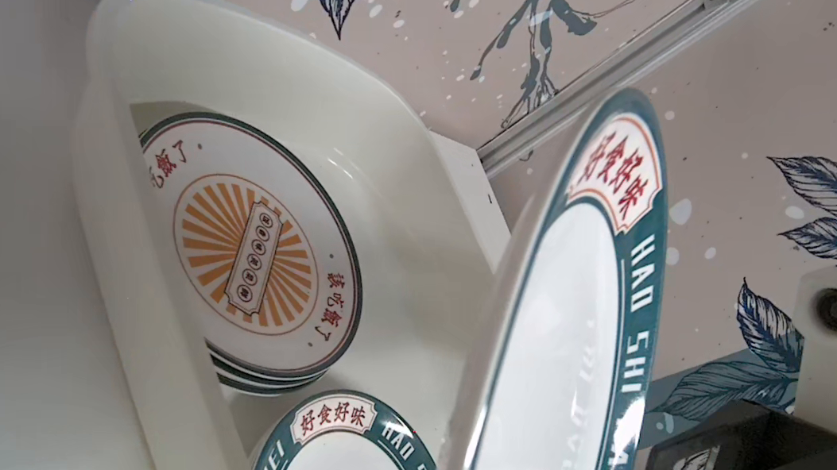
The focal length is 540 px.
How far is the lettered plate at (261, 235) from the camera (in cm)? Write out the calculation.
Actual span ~ 18.5 cm
Edges: (218, 114), (310, 382)
Span in pixels = sqrt((310 - 218)**2 + (382 - 114)**2) = 283 px
Distance from the camera = focal length * actual span / span in pixels = 540 * 18.5 / 283 = 35.3 cm
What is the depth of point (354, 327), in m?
0.398
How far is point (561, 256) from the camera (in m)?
0.144
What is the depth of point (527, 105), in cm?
85.3
